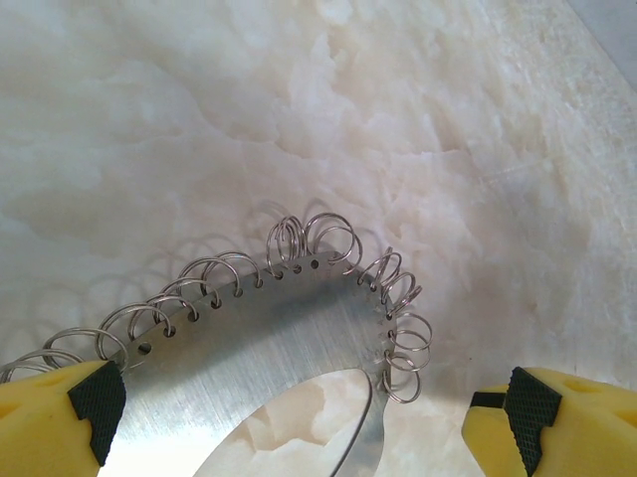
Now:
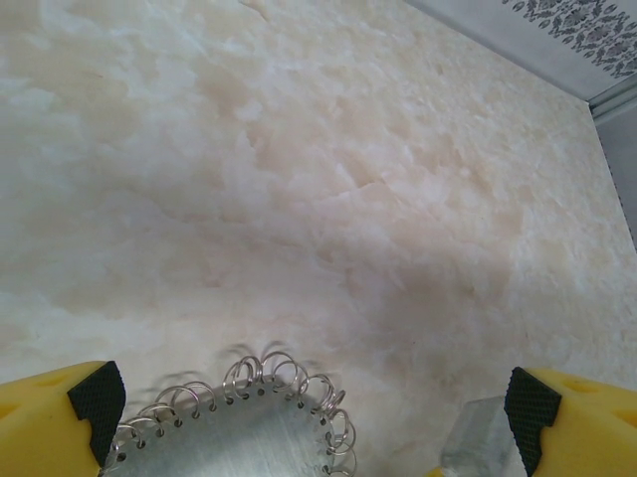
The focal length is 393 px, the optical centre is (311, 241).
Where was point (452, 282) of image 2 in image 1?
[517, 292]
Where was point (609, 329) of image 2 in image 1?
out of view
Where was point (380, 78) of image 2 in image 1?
[484, 24]
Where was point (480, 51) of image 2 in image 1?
[581, 29]
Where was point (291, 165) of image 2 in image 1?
[373, 98]
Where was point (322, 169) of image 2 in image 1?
[408, 115]
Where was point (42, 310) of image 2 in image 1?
out of view
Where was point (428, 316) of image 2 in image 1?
[489, 328]
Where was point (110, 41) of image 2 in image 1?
out of view
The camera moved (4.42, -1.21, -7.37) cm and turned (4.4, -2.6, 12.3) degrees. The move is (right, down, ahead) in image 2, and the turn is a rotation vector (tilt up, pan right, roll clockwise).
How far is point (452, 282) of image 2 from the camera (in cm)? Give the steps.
In image 1: (517, 292)
Lens distortion: small
With the camera's turn undone = (517, 292) rotated by (-4.4, 2.6, -12.3) degrees = (552, 276)
Parallax in x = 552 - 452 = 100 px
Pixels from centre = 552 - 311 = 241 px
Depth = (focal length * move right - pixels from centre * move ahead) / parallax = (393 * 4.42 - 241 * (-7.37)) / 100 = (1737.06 - (-1776.17)) / 100 = 3513.23 / 100 = 35.1 cm
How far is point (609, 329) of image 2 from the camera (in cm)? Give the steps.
In image 1: out of view, so can't triangulate
Depth ≈ 45.9 cm
